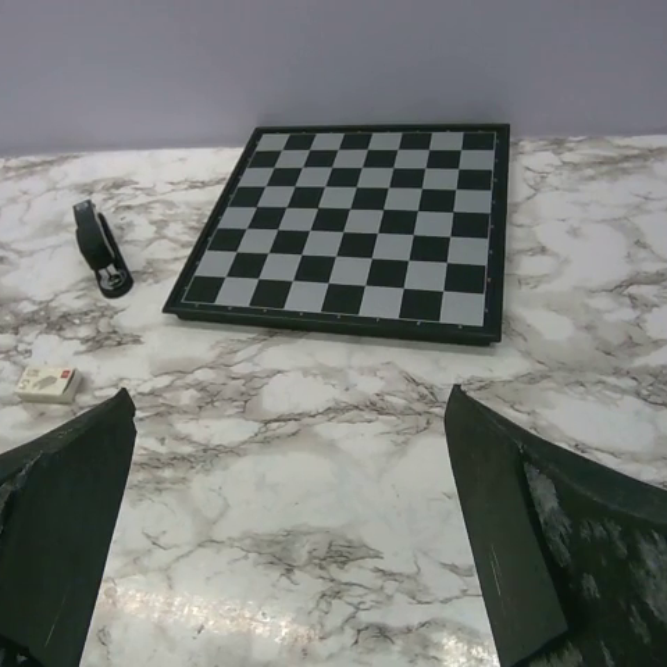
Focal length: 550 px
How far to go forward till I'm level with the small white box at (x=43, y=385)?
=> 21.4 centimeters
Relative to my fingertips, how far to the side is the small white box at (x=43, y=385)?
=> 24.3 centimeters to the left
